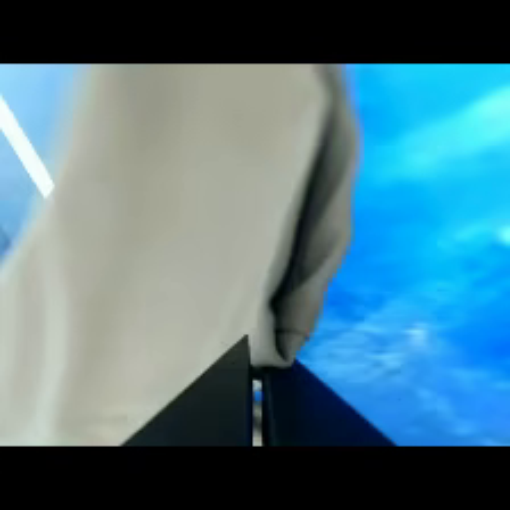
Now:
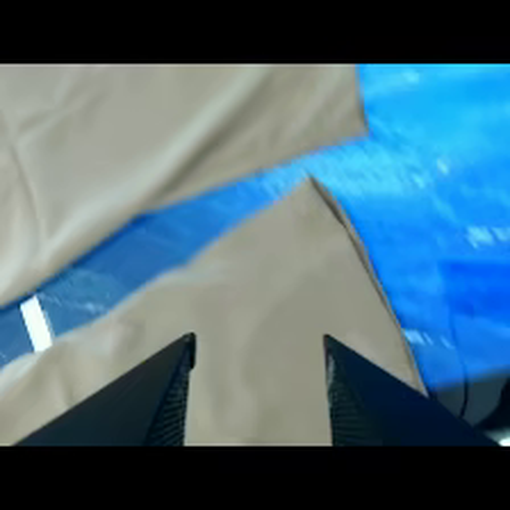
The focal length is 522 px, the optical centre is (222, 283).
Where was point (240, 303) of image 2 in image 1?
out of view
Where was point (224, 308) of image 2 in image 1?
out of view
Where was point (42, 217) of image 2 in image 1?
out of view
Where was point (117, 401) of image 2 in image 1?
on the gripper
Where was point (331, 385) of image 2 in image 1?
on the gripper
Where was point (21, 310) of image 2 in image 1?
out of view
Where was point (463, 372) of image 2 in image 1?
out of view
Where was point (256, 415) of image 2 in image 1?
out of view
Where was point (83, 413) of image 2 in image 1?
on the gripper
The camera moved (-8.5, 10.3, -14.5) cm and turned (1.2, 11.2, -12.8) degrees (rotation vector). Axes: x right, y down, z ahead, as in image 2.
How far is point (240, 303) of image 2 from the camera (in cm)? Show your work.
In image 1: out of view, so can't triangulate
Depth by eye ~ 38.4 cm
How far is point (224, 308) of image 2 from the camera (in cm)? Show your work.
In image 1: out of view, so can't triangulate
Depth by eye ~ 39.0 cm
